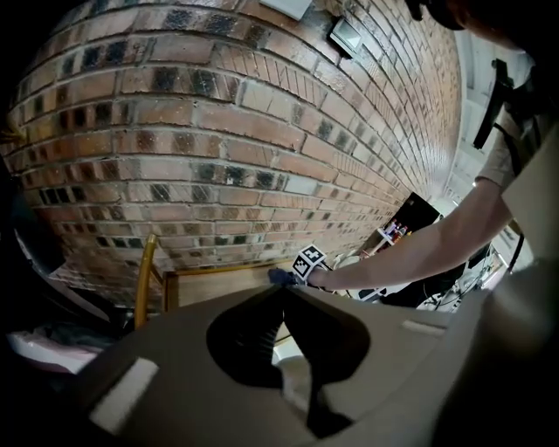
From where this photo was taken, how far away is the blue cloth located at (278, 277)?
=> about 48.4 cm
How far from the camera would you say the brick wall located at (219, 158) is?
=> about 25.6 cm
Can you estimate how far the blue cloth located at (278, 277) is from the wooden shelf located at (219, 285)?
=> about 21.3 cm
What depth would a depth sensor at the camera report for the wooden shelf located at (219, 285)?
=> about 39.4 cm
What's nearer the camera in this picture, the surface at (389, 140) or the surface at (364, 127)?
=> the surface at (364, 127)
